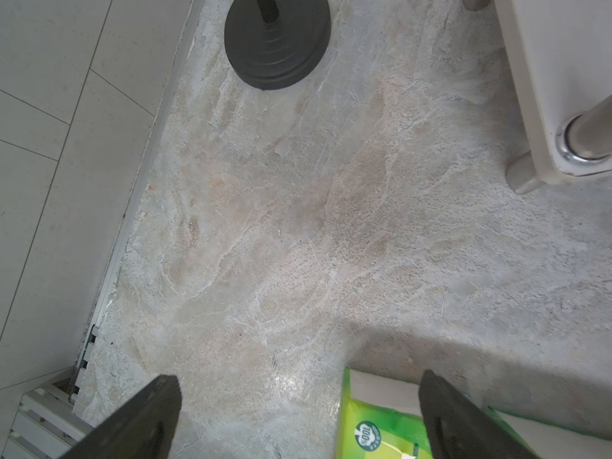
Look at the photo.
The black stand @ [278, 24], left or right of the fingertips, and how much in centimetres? 2.2 centimetres left
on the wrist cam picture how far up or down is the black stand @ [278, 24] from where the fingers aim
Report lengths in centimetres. 14.3 centimetres up
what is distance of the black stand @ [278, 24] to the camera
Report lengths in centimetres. 25.5 centimetres
